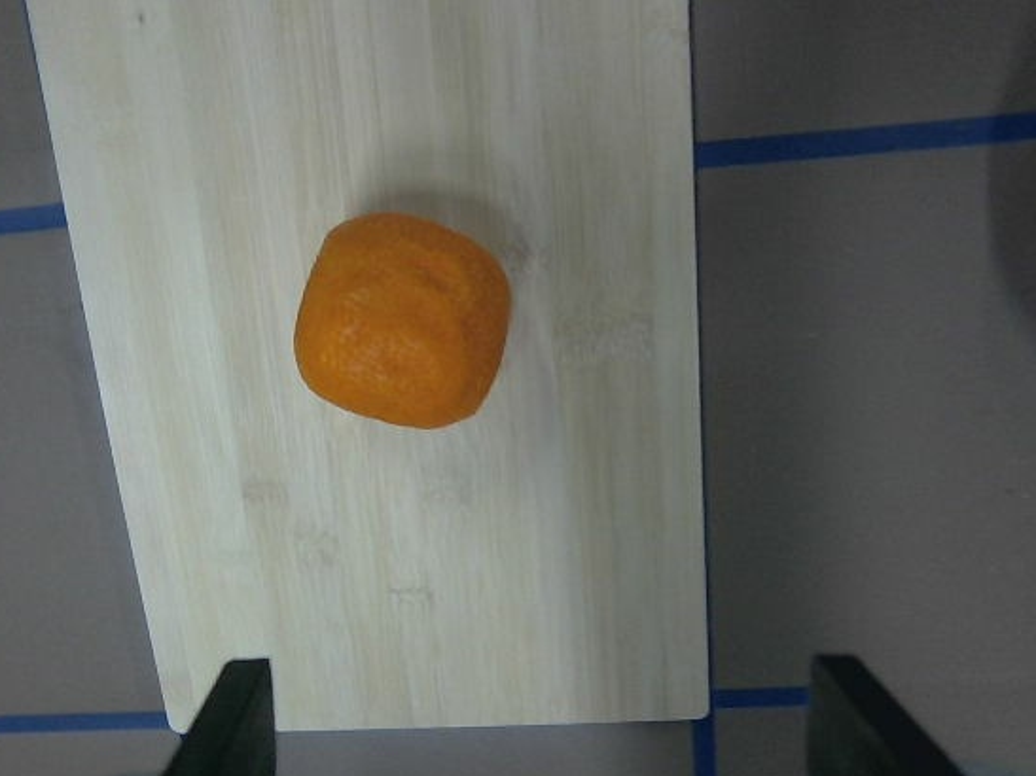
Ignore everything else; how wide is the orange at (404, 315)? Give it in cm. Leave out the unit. 6.9
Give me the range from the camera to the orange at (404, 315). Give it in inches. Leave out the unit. 11.0
